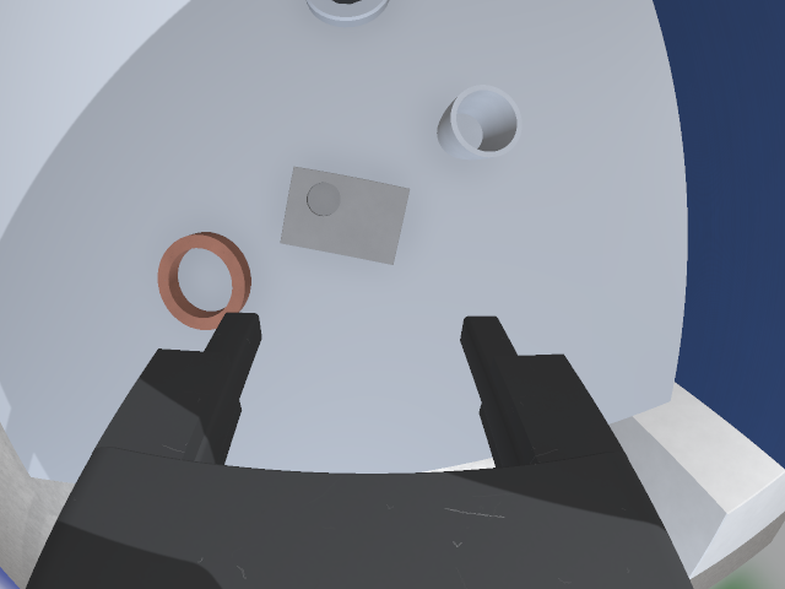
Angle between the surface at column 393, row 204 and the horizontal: 0 deg
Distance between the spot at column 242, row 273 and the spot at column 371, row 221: 14 cm
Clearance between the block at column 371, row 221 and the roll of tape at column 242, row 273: 5 cm
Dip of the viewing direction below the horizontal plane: 74 deg
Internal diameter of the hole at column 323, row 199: 3 cm
